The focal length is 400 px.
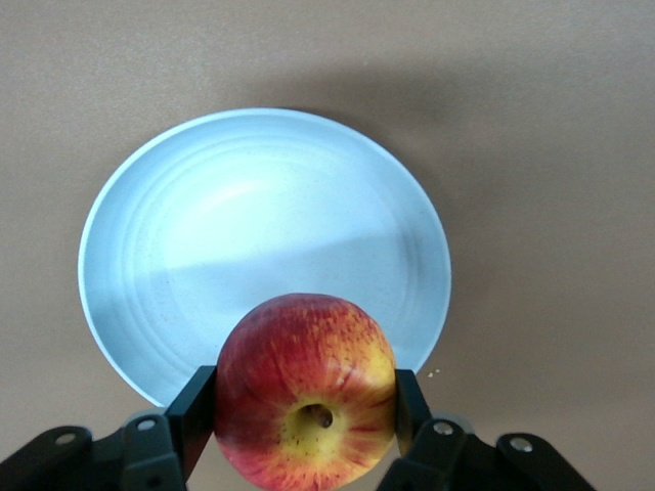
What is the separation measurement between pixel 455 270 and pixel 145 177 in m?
0.184

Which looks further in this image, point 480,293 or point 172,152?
point 480,293

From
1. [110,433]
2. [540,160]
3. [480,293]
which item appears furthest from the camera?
[110,433]

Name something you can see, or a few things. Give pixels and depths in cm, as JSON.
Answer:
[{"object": "plate", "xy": [205, 234], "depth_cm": 22.5}, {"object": "apple", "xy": [305, 389], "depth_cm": 13.0}]

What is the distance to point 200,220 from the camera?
0.222 metres

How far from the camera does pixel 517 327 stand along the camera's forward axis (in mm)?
263

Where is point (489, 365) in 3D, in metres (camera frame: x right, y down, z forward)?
(0.110, 0.080, 0.273)

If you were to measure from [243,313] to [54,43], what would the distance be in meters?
0.168

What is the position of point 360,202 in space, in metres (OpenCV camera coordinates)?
(0.017, -0.026, 0.219)

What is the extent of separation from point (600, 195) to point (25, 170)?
1.062ft

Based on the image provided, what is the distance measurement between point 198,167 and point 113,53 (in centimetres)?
6.6

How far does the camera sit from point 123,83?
0.648ft

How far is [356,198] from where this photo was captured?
21.9 cm

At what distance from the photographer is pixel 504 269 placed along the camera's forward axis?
0.810 ft

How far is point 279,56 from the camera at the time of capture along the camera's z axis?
0.197m

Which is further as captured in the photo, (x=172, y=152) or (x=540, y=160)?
(x=540, y=160)

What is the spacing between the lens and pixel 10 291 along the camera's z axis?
0.767ft

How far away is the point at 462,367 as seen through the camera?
0.272 m
